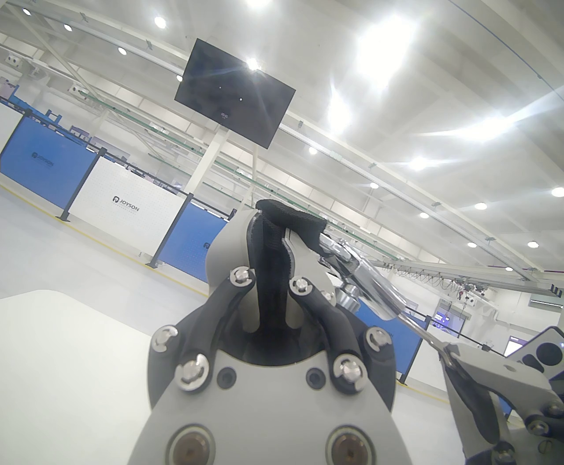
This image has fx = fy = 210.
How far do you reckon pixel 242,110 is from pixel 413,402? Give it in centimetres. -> 498.3
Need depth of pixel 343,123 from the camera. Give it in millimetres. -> 4319
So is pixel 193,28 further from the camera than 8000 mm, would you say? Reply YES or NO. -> NO
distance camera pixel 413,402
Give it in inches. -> 106.4
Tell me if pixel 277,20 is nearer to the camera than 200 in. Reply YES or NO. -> YES
